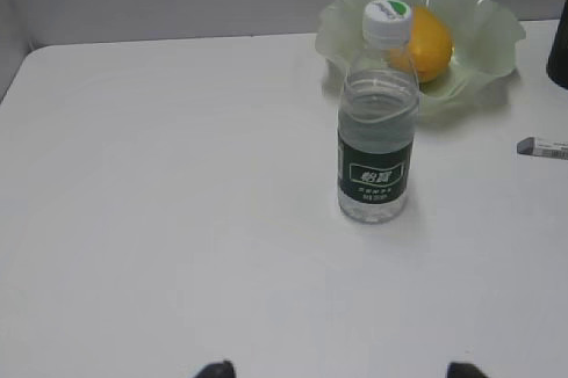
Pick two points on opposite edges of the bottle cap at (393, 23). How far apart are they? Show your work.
Actual size ~ 3.1 cm
Edge pixels: (362, 23), (411, 23)
Apparent size = 411 - 362 = 49 px
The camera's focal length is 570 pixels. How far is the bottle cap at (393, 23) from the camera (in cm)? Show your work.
Depth = focal length * actual size / apparent size = 570 * 3.1 / 49 = 36.1 cm
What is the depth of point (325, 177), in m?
0.521
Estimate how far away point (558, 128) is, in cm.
56.2
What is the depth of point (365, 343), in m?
0.401
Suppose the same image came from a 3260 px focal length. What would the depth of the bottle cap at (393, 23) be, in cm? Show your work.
Depth = focal length * actual size / apparent size = 3260 * 3.1 / 49 = 206.2 cm
